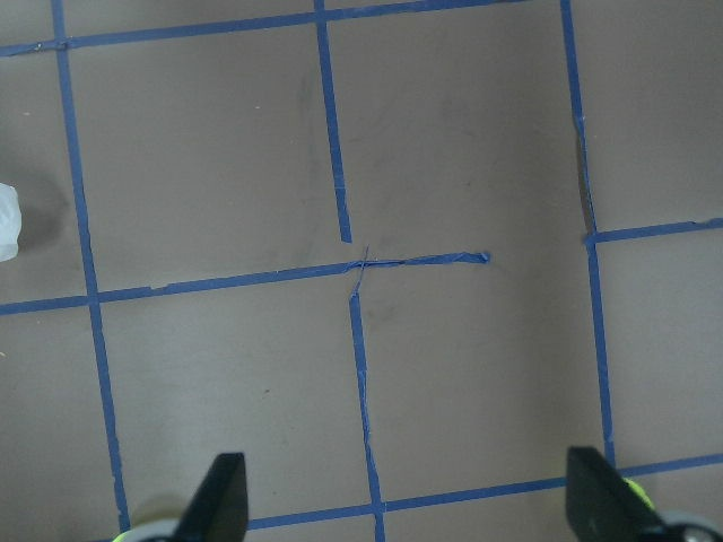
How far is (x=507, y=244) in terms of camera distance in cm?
51.3

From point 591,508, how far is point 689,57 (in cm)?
53.8

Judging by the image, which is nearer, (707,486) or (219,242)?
(219,242)

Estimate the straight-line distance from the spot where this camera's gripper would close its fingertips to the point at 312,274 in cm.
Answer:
35.5

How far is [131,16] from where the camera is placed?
485mm

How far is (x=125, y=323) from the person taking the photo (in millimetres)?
499

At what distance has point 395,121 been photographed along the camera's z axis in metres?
0.502

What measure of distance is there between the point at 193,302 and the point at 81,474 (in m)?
0.200

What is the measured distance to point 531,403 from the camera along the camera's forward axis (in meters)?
0.522

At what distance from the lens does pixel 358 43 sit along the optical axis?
0.496m

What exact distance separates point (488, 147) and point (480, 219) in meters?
0.070

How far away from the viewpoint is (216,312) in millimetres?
503

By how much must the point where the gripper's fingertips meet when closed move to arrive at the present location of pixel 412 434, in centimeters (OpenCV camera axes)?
(3.7, 10.1, 35.7)

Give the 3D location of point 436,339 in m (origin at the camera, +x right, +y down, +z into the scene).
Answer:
(0.072, 0.065, 0.514)

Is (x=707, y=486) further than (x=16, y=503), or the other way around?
(x=707, y=486)

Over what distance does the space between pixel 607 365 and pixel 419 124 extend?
0.992 ft

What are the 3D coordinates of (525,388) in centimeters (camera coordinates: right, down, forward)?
(16.2, 11.5, 52.1)

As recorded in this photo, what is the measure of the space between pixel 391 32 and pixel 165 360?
0.380m

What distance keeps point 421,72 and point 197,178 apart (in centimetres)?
23.6

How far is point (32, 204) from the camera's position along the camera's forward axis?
48.9 cm

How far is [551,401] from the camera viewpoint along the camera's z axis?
20.59 inches

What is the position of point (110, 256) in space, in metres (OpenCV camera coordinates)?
(-0.239, -0.015, 0.495)

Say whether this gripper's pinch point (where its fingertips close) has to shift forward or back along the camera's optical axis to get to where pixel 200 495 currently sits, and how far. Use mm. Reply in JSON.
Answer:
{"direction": "back", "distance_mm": 39}

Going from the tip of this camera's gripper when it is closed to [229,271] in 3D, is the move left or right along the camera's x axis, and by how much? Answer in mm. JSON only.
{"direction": "left", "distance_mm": 139}
